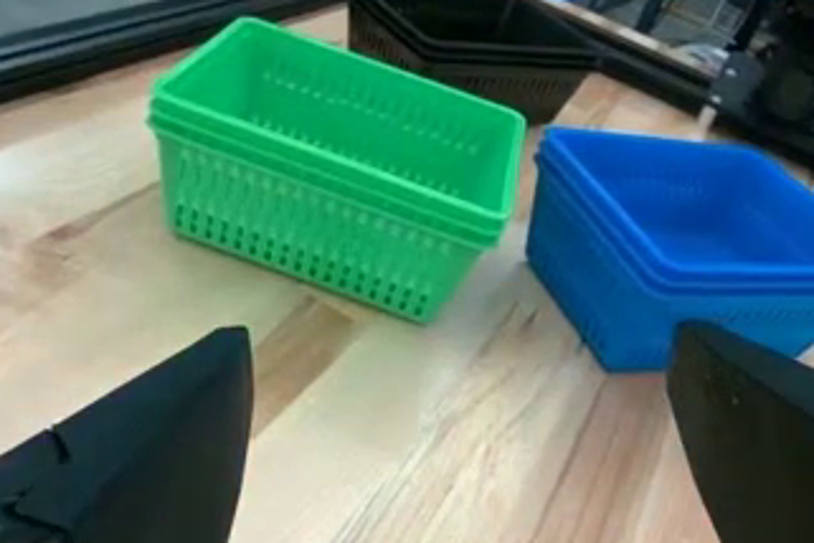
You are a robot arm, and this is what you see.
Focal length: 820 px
**Question:** What is the Euclidean distance from the gripper fingertips to the green basket at 341,163?
A: 6.6 centimeters
B: 12.0 centimeters
C: 39.8 centimeters
D: 21.9 centimeters
**Answer:** D

**Question:** Project the fingertip-to-blue basket at 622,313 vector onto the approach axis: how long is it?
A: 12.0 centimeters
B: 23.3 centimeters
**Answer:** B

**Question:** The blue basket at 622,313 sits on which side of the fingers, left or right?
A: right
B: left
**Answer:** A

